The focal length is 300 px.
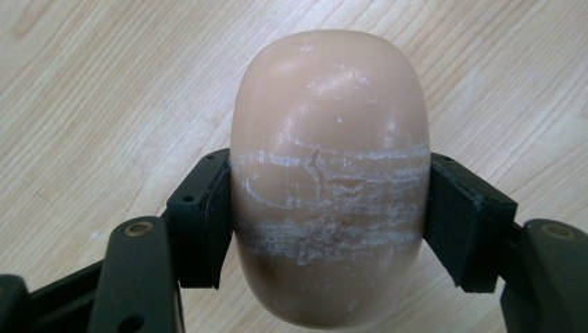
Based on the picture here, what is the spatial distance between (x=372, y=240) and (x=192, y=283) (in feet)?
0.142

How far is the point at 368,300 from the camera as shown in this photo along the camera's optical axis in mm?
77

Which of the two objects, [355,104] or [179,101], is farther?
[179,101]

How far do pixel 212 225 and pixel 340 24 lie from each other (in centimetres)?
11.1

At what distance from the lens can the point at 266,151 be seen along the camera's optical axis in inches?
2.68

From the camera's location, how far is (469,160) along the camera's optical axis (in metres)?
0.144

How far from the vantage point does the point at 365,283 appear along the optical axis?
7.4cm

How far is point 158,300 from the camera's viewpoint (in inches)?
1.86

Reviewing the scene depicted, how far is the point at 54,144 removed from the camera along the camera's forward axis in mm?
152

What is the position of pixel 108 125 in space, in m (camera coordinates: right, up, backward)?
(-0.092, 0.020, -0.149)

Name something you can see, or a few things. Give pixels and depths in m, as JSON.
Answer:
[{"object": "peach-coloured oval soap bar", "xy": [330, 125], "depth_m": 0.065}]

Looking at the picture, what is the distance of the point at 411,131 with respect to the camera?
0.224ft

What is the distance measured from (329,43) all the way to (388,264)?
2.14 inches

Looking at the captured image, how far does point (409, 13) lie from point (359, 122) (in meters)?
0.099

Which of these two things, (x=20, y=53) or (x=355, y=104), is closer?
(x=355, y=104)

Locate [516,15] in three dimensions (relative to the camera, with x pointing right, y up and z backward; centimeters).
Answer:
(9.9, 6.7, -13.3)

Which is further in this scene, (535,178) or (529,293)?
(535,178)

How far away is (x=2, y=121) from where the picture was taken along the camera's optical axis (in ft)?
0.492
